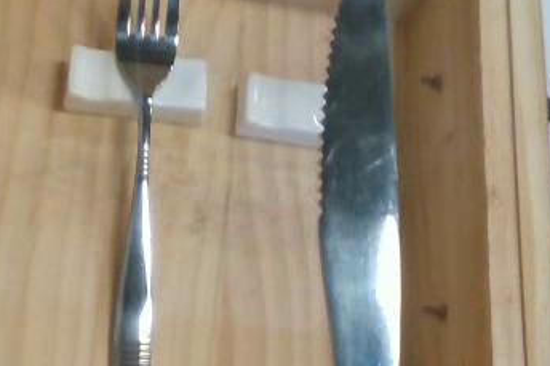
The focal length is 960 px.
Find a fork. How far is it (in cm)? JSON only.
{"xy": [144, 51], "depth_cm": 50.6}
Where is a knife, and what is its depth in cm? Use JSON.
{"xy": [360, 261], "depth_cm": 17.2}
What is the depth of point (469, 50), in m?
0.478
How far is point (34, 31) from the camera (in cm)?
52.6
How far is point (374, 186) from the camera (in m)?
0.174
